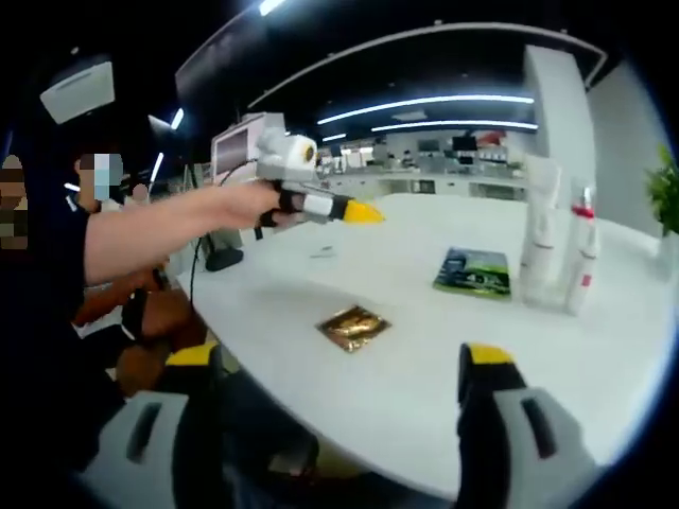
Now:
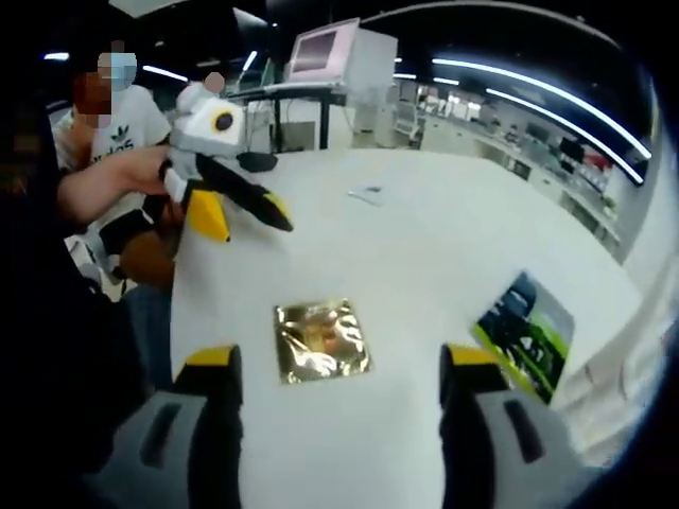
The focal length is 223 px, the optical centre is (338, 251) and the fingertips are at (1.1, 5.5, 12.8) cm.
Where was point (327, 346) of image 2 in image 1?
[361, 325]
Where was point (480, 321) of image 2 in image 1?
[435, 282]
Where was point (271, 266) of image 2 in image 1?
[293, 308]
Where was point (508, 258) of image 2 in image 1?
[437, 246]
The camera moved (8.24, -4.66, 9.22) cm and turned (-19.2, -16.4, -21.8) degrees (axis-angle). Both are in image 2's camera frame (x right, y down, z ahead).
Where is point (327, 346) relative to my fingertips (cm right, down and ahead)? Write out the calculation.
In image 1: (361, 325)
Lens distortion: small
Corrected for the turn = (361, 325) rotated by (19.2, 16.4, 21.8) degrees = (409, 266)
Shift in x = 409 − 327 = 82 px
Pixels from centre = 409 − 338 = 71 px
Depth = (focal length × move right − pixels from centre × move ahead) / shift = (223 × 8.24 − 71 × 9.22) / 82 = (1837.52 − 654.62) / 82 = 1182.9 / 82 = 14.4 cm
Right of the camera ≈ -0.8 cm
Down from the camera ≈ 6.6 cm
From the fingertips = (right, down, depth) − fingertips = (-0.8, 6.6, 14.4) − (1.1, 5.5, 12.8) = (-1.9, 1.1, 1.6) cm
Between the fingers? no
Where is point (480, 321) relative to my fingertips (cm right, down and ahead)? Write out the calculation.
In image 1: (435, 282)
Lens distortion: too large to triangulate
Depth by eye ≈ 16.3 cm
Right of the camera ≈ 12.6 cm
Down from the camera ≈ 6.3 cm
From the fingertips = (right, down, depth) − fingertips = (12.6, 6.3, 16.3) − (1.1, 5.5, 12.8) = (11.5, 0.8, 3.5) cm
Between the fingers? no
